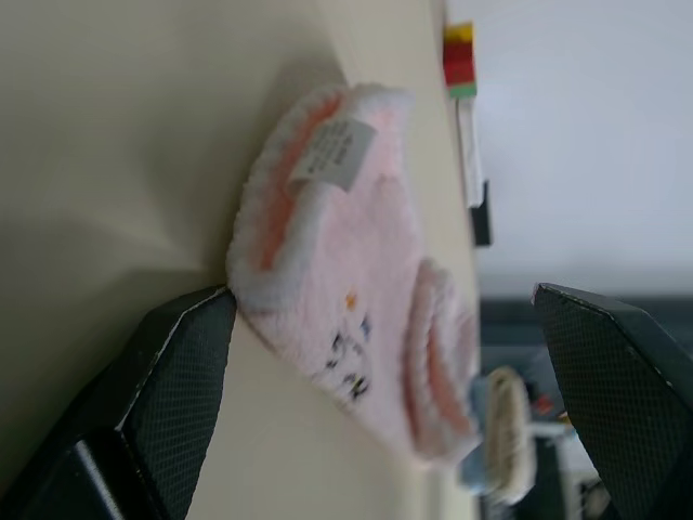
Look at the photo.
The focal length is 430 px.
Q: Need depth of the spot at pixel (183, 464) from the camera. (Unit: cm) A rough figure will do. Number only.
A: 7
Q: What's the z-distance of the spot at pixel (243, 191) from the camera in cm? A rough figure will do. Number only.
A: 10
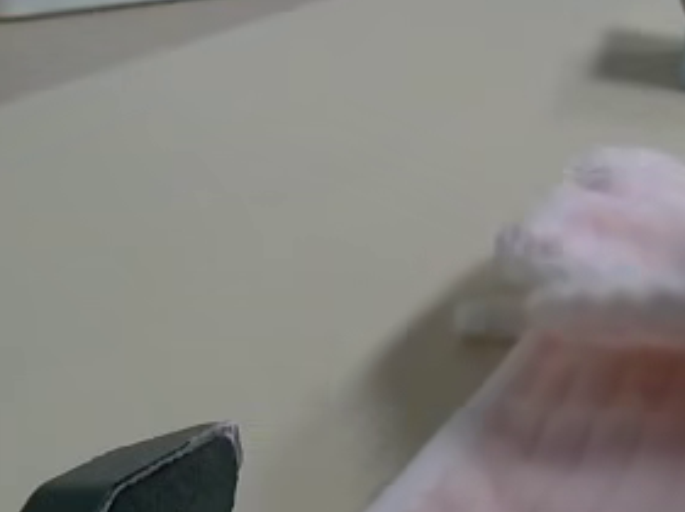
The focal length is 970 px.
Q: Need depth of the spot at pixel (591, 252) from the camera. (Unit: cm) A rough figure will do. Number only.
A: 28
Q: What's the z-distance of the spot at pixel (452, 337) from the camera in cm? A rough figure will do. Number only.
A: 31
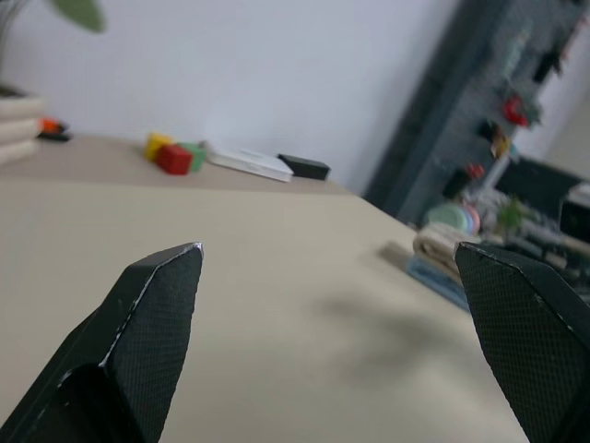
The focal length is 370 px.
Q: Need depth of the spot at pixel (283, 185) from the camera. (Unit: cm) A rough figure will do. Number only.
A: 81
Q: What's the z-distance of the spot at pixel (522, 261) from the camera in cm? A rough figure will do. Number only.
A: 8
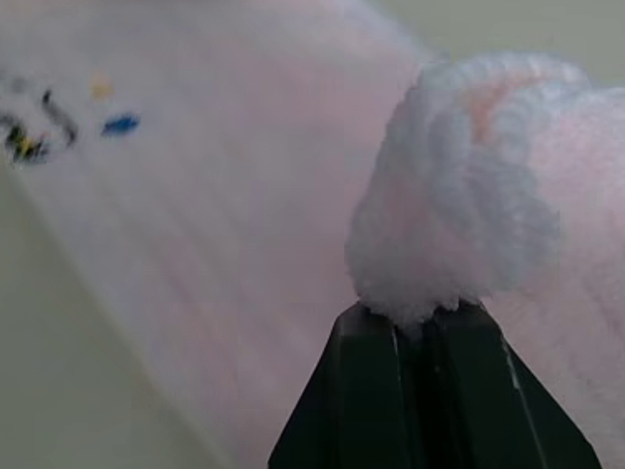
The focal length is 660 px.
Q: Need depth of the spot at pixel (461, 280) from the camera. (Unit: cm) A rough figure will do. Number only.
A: 8
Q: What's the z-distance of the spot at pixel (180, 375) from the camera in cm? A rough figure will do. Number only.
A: 15
